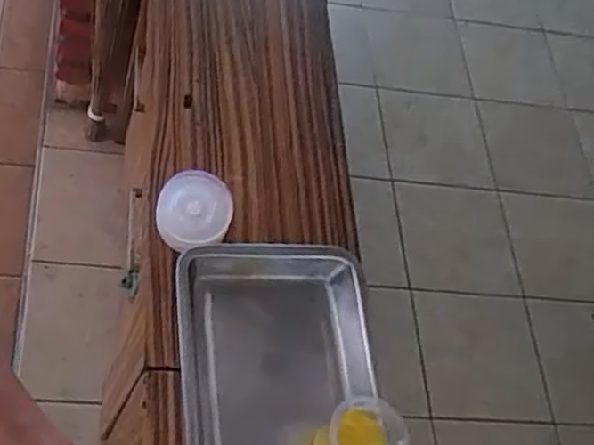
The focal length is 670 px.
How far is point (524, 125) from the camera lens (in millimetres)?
2053

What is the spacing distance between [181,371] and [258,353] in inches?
4.81

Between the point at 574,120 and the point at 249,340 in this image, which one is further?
the point at 574,120

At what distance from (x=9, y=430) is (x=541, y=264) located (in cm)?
159.4

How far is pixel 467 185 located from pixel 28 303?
1.154 meters

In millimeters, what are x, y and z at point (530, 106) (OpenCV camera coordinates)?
(649, -336, 2089)

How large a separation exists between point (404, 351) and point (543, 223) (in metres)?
0.564

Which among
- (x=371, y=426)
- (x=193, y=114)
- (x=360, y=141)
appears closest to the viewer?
(x=371, y=426)

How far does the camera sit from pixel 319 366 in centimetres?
85.7

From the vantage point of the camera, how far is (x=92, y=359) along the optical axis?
1313 mm

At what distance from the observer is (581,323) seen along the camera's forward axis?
1784 mm

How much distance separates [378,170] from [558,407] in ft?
2.200

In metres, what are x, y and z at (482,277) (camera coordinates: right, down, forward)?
(0.433, 0.132, 1.749)

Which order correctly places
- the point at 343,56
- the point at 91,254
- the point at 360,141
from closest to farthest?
1. the point at 91,254
2. the point at 360,141
3. the point at 343,56

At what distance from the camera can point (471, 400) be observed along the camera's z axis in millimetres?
1598

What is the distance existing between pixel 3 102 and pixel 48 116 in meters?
0.171

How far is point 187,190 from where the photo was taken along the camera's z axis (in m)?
0.836

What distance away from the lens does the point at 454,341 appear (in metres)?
1.665

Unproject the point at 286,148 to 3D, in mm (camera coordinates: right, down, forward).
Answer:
(-20, -112, 1016)

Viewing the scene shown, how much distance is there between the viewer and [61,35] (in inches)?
53.58

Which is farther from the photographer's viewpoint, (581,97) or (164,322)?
(581,97)

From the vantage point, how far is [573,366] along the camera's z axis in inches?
68.00

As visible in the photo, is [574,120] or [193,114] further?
[574,120]
